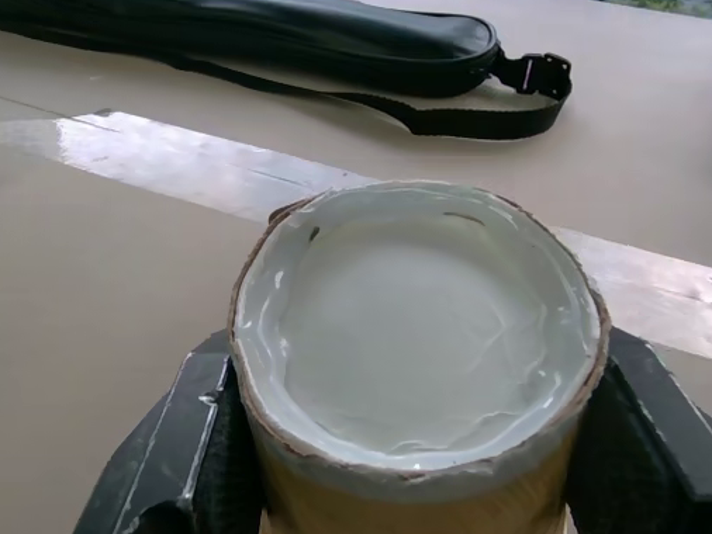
Let me know the depth of point (252, 349). I'd estimate 0.073 metres.
Judge whether the held cup at (421, 342) lies more than 0.1 metres away from the camera. If it isn't there, say 'skip'. No
